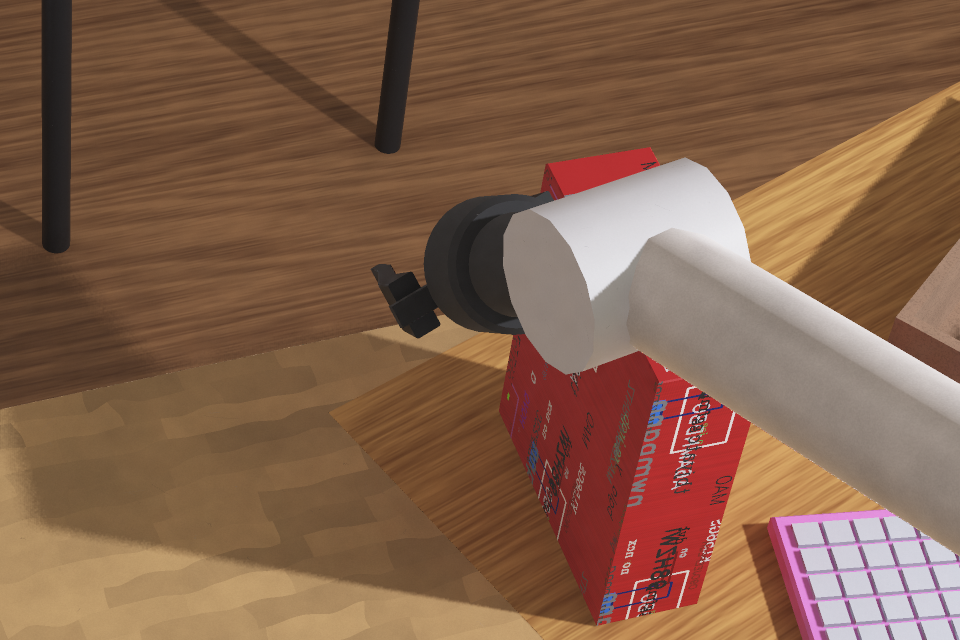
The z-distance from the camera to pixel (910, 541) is 1.54 m.
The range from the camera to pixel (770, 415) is 0.94 m.
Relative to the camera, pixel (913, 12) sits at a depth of 3.06 m.
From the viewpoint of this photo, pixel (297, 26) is 2.91 m away.
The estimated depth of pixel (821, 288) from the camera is 1.70 m.
